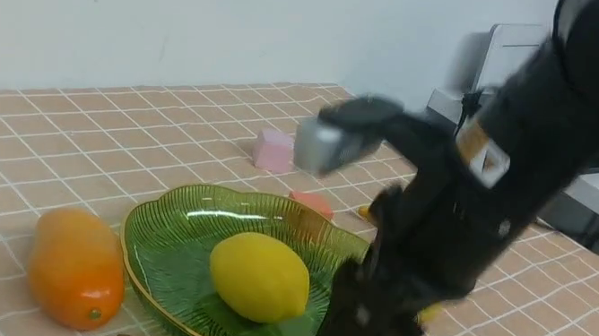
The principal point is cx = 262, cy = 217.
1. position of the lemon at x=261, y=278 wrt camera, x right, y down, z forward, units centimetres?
(-0.3, 4.9, 64.8)
